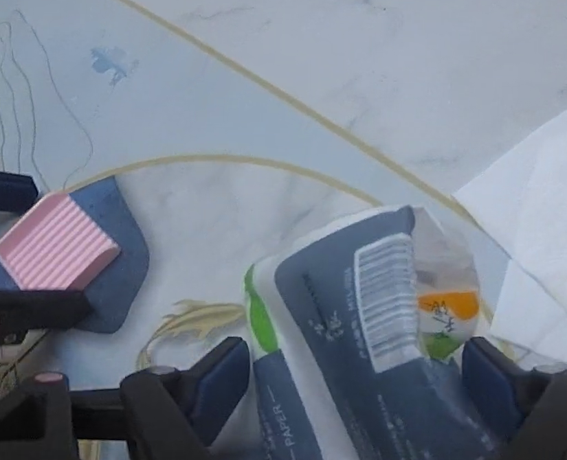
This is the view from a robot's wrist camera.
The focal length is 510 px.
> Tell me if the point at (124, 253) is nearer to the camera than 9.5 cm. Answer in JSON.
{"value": false}
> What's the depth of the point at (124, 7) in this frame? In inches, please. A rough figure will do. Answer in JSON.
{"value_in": 11}
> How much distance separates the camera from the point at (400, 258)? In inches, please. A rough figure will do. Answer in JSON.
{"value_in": 5}
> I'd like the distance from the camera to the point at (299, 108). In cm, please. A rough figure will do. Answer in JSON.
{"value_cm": 24}
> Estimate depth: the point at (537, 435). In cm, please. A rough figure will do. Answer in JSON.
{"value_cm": 7}
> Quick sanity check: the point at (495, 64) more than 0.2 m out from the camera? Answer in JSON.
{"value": true}
